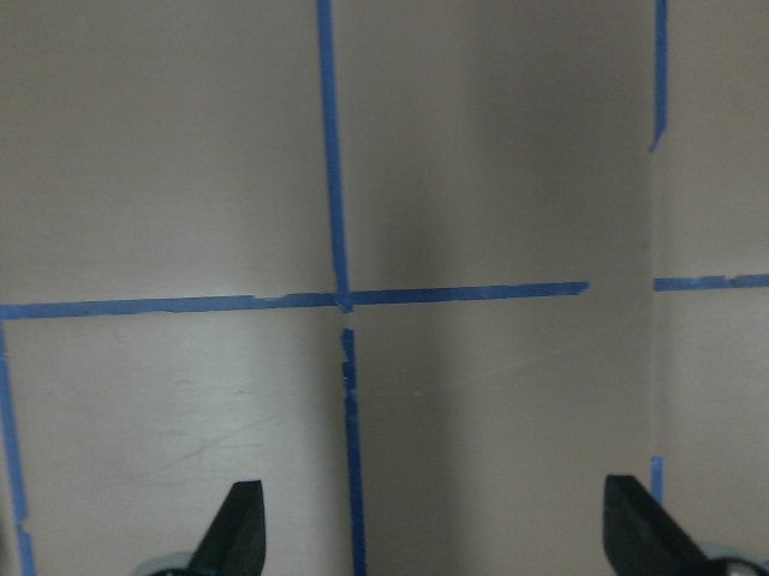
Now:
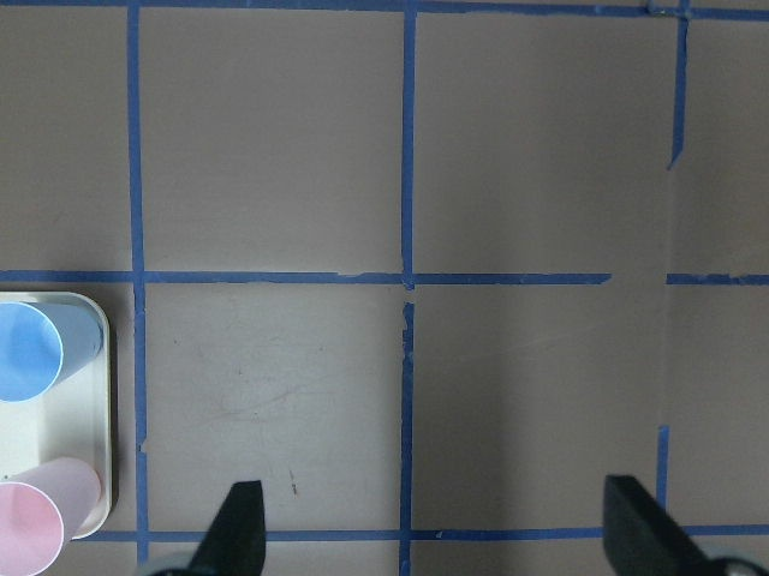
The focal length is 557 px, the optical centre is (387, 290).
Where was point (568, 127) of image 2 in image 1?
[533, 105]
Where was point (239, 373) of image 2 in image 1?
[139, 428]
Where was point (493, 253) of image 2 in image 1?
[447, 264]
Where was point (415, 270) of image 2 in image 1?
[352, 288]
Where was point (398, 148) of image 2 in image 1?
[323, 137]
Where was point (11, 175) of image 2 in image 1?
out of view
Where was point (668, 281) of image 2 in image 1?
[656, 287]
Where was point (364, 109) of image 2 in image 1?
[277, 89]
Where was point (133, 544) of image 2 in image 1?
out of view
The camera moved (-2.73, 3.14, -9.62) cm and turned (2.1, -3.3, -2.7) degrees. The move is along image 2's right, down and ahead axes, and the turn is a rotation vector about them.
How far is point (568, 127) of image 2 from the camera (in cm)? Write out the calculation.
In image 1: (533, 105)
Lens distortion: small
With the camera's turn undone = (533, 105) rotated by (-2.1, 3.3, 2.7) degrees = (574, 132)
Parallax in x = 574 - 568 = 6 px, too small to triangulate
Depth: about 49.9 cm
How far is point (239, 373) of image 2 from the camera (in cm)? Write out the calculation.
In image 1: (139, 428)
Lens distortion: small
With the camera's turn undone = (139, 428) rotated by (-2.1, 3.3, 2.7) degrees = (168, 435)
Parallax in x = 168 - 239 = -71 px
Pixels from centre = 168 - 387 = -219 px
Depth = (focal length * move right - pixels from centre * move ahead) / parallax = (557 * (-2.73) - (-219) * (-9.62)) / (-71) = (-1520.61 - 2106.78) / (-71) = -3627.39 / (-71) = 51.1 cm
